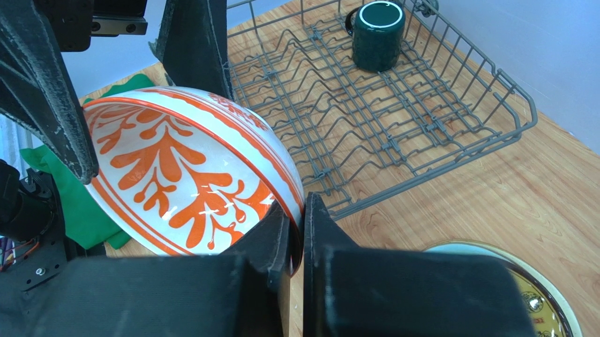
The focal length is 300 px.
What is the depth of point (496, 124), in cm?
48.8
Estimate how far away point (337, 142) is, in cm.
50.2
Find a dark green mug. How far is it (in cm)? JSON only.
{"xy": [377, 31], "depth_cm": 49.5}
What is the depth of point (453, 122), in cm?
49.7
